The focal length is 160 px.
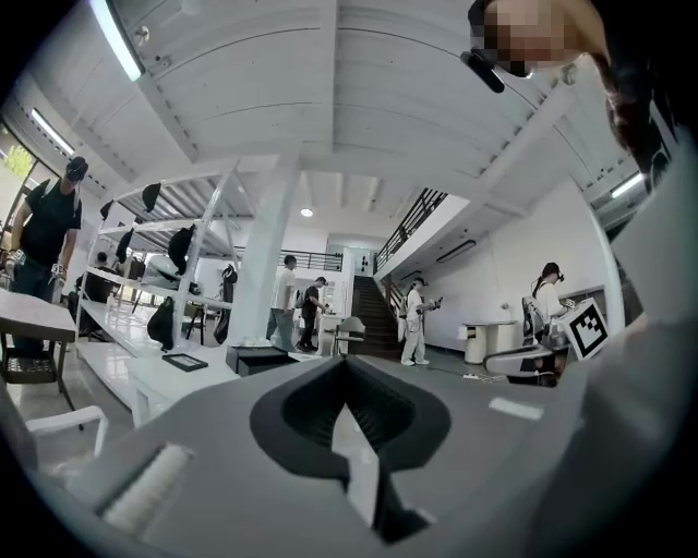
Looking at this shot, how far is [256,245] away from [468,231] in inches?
149.20

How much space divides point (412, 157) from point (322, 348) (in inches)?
131.92

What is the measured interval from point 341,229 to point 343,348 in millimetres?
5499

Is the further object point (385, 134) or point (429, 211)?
point (429, 211)

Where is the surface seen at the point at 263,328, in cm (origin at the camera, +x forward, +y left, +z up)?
(117.2, 63.6, -44.6)

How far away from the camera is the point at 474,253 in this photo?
3.128 metres

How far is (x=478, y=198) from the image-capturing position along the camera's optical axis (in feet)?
6.001

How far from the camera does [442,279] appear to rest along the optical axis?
4.184 metres

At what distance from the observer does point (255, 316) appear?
1055 millimetres

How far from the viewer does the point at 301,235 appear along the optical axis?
7.185 m

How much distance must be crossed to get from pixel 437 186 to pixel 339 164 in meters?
1.247

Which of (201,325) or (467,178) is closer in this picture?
(201,325)

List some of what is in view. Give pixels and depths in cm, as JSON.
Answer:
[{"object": "black box", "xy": [268, 356], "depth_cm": 61.1}]

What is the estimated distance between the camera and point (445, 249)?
3.737 m

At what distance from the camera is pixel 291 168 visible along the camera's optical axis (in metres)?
1.442

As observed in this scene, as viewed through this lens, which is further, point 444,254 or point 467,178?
point 444,254

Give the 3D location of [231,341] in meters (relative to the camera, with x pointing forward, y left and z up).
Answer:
(0.988, 0.807, -0.502)

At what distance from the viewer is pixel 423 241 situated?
324.6cm
